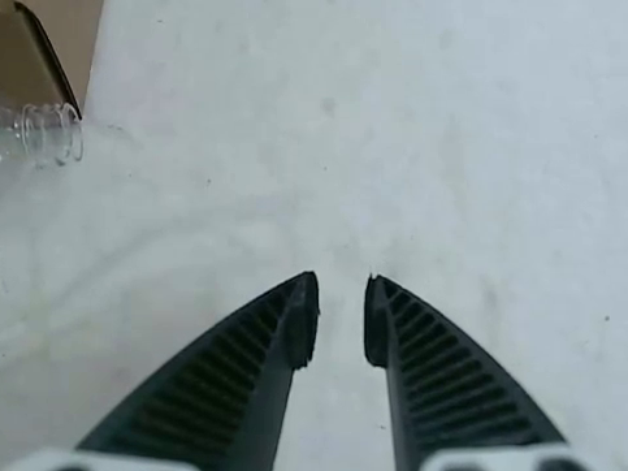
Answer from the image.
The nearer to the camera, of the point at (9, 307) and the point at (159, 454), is the point at (159, 454).
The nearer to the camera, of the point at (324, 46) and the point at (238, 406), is the point at (238, 406).
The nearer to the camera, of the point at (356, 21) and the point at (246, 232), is the point at (246, 232).
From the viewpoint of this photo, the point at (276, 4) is 28.8 centimetres away.
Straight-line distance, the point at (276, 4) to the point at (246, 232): 12.4 centimetres.
